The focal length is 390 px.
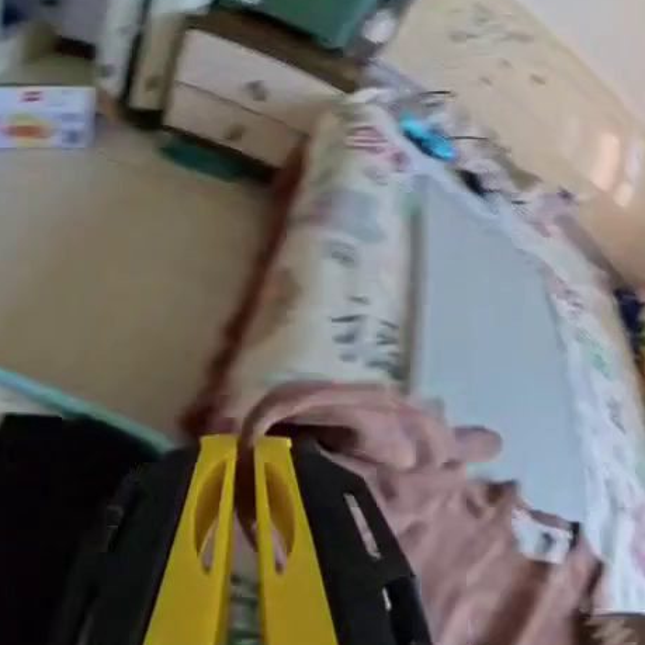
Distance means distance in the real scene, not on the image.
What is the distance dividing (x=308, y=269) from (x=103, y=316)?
509mm

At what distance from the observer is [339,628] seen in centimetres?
5.7

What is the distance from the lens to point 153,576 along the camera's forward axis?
0.198ft

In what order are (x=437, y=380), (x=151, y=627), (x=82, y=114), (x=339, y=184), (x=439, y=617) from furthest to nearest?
(x=82, y=114) → (x=339, y=184) → (x=437, y=380) → (x=439, y=617) → (x=151, y=627)

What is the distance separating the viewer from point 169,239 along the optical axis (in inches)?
38.21

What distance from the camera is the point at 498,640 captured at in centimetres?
30.5

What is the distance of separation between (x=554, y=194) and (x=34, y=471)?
59.48 inches

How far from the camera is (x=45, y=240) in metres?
0.804

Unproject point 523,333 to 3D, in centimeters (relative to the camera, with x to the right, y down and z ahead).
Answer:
(37.6, 0.3, 70.7)

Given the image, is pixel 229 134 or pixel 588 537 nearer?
pixel 588 537

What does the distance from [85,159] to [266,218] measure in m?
0.575

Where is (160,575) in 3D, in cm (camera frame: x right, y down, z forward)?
(-3.1, 4.9, 6.2)

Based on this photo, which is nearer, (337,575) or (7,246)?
(337,575)

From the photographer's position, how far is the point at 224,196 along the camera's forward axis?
1.159 meters

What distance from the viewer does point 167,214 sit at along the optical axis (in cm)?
102.0

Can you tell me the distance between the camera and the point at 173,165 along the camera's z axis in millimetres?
1149

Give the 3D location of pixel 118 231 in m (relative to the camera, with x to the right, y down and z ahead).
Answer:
(-0.497, -0.255, 0.916)

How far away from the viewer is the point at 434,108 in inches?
41.74

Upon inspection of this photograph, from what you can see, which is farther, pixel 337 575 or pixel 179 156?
pixel 179 156

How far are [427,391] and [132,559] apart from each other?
437mm

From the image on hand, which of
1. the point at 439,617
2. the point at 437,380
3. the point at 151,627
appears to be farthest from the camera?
the point at 437,380

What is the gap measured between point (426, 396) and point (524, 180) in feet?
3.434

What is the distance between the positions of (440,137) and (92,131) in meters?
1.002
